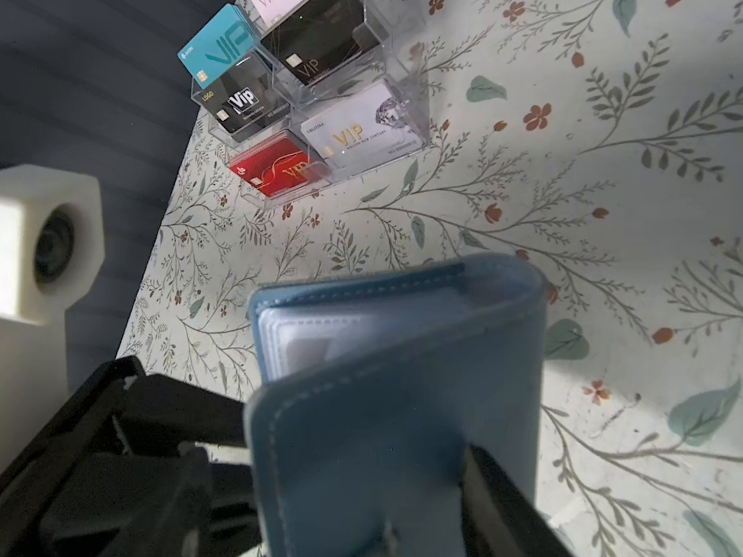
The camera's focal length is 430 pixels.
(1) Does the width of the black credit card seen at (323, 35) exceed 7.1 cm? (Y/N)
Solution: N
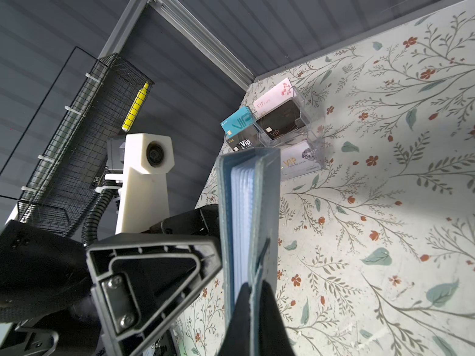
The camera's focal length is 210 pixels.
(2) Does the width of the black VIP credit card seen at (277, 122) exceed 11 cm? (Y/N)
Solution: N
